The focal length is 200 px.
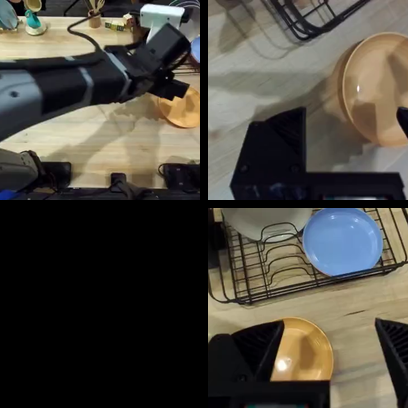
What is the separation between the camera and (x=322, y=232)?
1.519 feet

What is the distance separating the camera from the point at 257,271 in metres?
0.474

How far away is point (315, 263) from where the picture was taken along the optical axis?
43.3 cm

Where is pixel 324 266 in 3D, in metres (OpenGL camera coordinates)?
(0.036, 0.091, -0.442)

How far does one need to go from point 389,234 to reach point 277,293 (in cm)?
31.7

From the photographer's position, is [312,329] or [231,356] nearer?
[231,356]

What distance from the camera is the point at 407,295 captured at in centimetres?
45.8

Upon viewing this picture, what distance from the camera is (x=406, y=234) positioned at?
1.616 feet

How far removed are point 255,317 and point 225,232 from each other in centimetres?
20.7

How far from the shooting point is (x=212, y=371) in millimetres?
122

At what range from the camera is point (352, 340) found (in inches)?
17.18

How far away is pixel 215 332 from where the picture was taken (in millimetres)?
447

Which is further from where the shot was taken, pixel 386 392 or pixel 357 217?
pixel 357 217

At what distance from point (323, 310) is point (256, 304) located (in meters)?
0.147

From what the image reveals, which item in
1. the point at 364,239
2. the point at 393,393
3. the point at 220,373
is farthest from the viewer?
the point at 364,239

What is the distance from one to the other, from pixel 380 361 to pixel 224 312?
13.81 inches

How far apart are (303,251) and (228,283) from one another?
0.185 meters

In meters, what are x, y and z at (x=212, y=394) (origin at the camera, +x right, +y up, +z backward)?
(-0.047, -0.043, -0.106)

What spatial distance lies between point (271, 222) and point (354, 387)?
0.397 m

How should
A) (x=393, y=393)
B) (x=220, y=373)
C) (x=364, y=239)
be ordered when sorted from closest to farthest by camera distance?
(x=220, y=373) < (x=393, y=393) < (x=364, y=239)

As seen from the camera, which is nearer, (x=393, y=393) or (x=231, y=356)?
(x=231, y=356)

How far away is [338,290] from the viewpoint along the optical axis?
1.516 ft

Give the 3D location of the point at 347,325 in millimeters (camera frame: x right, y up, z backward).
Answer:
(87, -37, -444)
